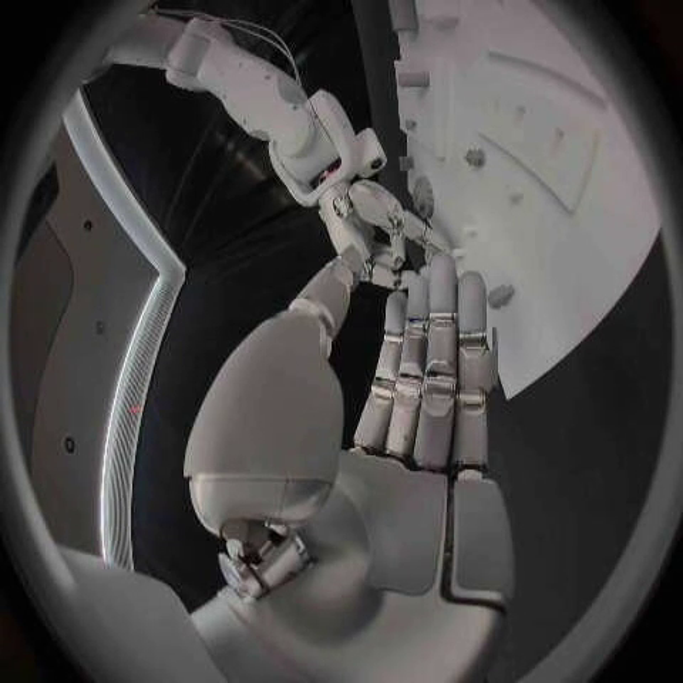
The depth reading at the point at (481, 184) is 14.5 centimetres.
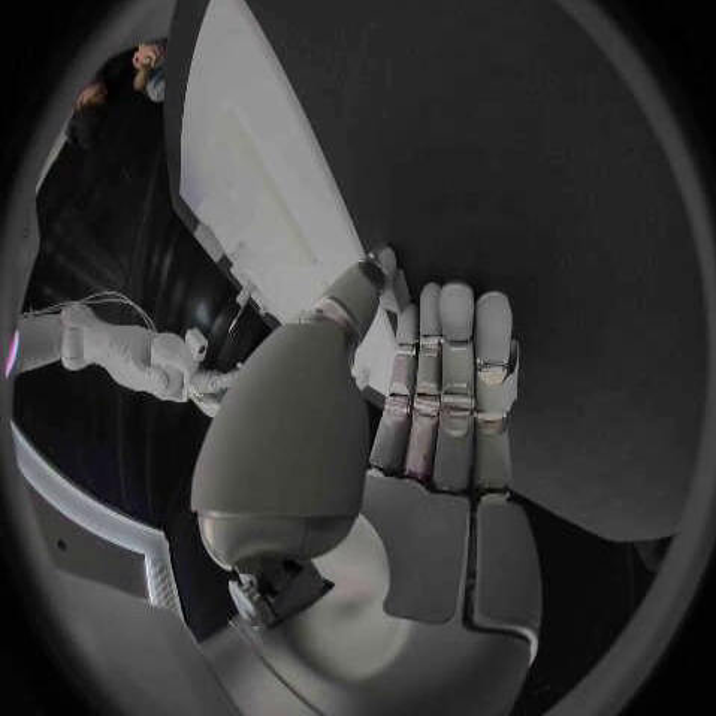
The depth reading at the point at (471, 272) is 9.3 centimetres.
